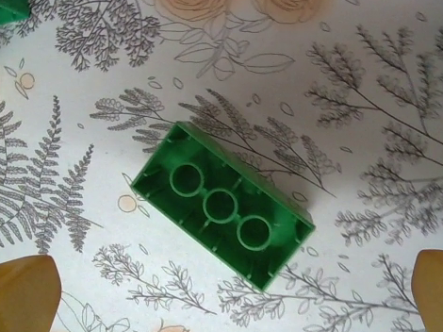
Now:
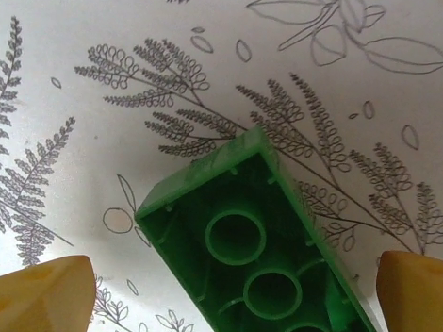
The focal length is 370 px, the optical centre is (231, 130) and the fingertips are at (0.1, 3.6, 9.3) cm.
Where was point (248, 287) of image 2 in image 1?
[205, 206]
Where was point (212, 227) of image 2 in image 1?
[172, 177]
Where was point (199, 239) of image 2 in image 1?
[169, 188]
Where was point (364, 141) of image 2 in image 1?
[260, 118]
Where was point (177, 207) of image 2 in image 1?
[152, 174]
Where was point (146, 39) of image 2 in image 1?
[125, 89]
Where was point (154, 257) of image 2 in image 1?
[153, 225]
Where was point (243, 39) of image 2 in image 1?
[176, 76]
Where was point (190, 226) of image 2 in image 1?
[163, 183]
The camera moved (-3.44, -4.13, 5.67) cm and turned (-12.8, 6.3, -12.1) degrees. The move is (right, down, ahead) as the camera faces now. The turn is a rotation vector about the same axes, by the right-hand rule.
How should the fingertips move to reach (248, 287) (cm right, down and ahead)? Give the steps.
In image 1: (205, 206)
Lens distortion: small
Corrected for the turn = (205, 206) rotated by (12.8, -6.3, 12.1) degrees = (158, 112)
Shift in y = 112 - 287 = -175 px
Pixels from centre = 112 - 130 = -18 px
Depth = (focal length · move down - pixels from centre · move ahead) / shift = (370 · (-4.13) - (-18) · 5.67) / (-175) = (-1528.1 - (-102.06)) / (-175) = -1426.04 / (-175) = 8.1 cm
Right of the camera = (x - centre x) · depth / focal length = (248 - 231) · 8.1 / 370 = 0.4 cm
Down from the camera = (y - centre y) · depth / focal length = (287 - 130) · 8.1 / 370 = 3.4 cm
From the fingertips = (right, down, depth) - fingertips = (0.4, 3.4, 8.1) - (0.1, 3.6, 9.3) = (0.3, -0.2, -1.2) cm
Between the fingers? yes
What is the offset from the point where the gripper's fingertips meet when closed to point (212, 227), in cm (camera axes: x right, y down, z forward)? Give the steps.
In image 1: (172, 177)
Lens distortion: small
Corrected for the turn = (172, 177) rotated by (12.8, -6.3, 12.1) degrees = (129, 76)
Shift in y = 76 - 227 = -151 px
Pixels from centre = 76 - 130 = -54 px
Depth = (focal length · move down - pixels from centre · move ahead) / shift = (370 · (-4.13) - (-54) · 5.67) / (-151) = (-1528.1 - (-306.18)) / (-151) = -1221.92 / (-151) = 8.1 cm
Right of the camera = (x - centre x) · depth / focal length = (212 - 231) · 8.1 / 370 = -0.4 cm
Down from the camera = (y - centre y) · depth / focal length = (227 - 130) · 8.1 / 370 = 2.1 cm
From the fingertips = (right, down, depth) - fingertips = (-0.4, 2.1, 8.1) - (0.1, 3.6, 9.3) = (-0.5, -1.5, -1.2) cm
Between the fingers? no
